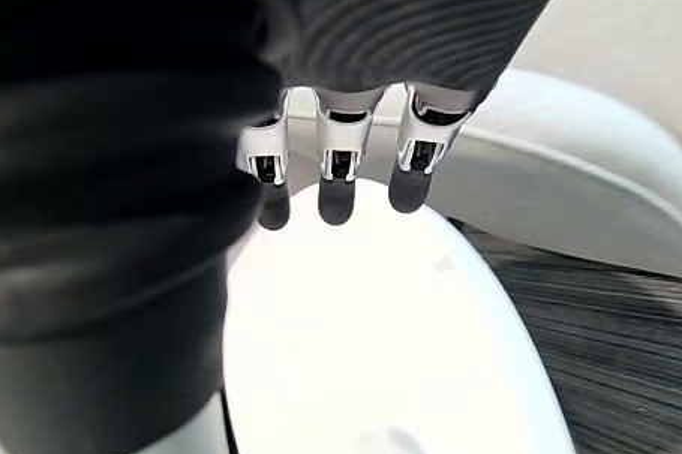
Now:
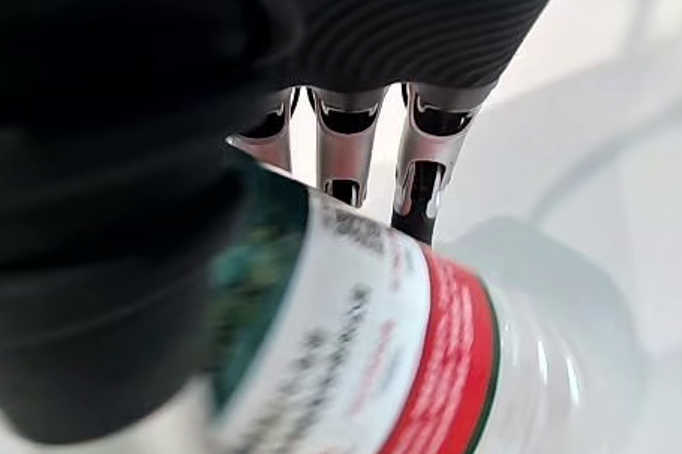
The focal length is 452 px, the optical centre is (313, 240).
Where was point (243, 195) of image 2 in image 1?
on the gripper
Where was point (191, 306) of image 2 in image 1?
on the gripper
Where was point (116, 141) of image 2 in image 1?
on the gripper
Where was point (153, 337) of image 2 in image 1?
on the gripper
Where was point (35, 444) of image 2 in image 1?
on the gripper
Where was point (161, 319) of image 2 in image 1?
on the gripper
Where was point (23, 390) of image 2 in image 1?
on the gripper
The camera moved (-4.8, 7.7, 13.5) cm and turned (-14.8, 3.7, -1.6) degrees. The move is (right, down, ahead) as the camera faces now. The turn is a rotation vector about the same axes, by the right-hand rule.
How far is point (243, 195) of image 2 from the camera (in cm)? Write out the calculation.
Same point in image 1: it moves with the camera, so can't triangulate
Estimated depth: about 6.4 cm
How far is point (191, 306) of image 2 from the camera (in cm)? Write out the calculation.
Same point in image 1: it moves with the camera, so can't triangulate
Estimated depth: about 6.3 cm
